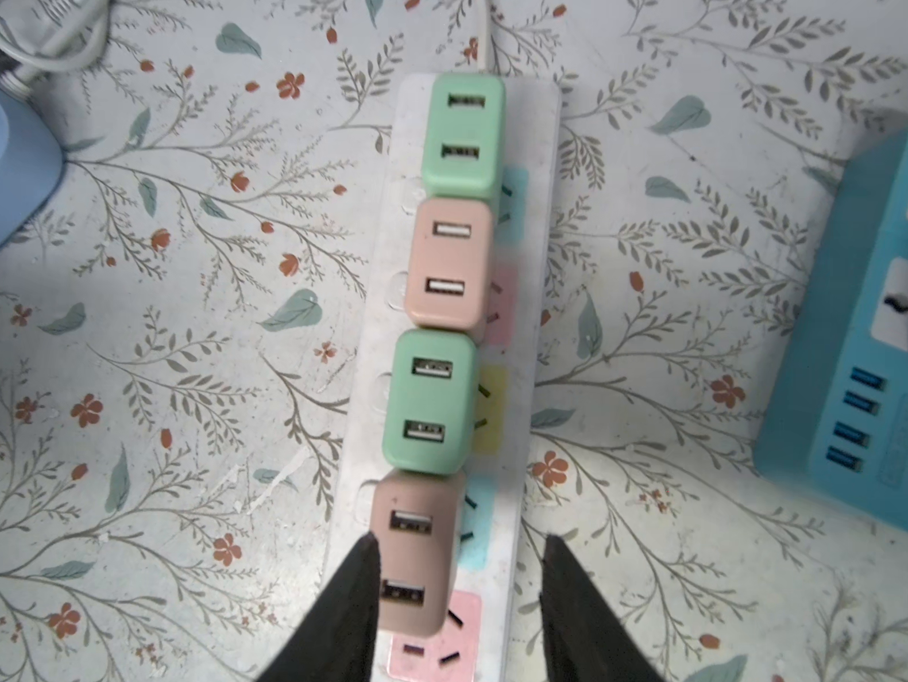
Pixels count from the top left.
Operator: Ranked by vertical place in the image, with rank 1 nearest the top edge, which of the white power strip at 531,119 or the teal socket block at 884,358 has the lower-numbered rank?
Robot: the white power strip
Operator: If a strip of tape covers one side edge of the picture far enough to hide the white power strip at 531,119 but not the teal socket block at 884,358, which edge is it on: right or left?
Robot: left
Operator: If we cropped this photo down to only its left half, would the teal socket block at 884,358 still be in it?
Robot: no
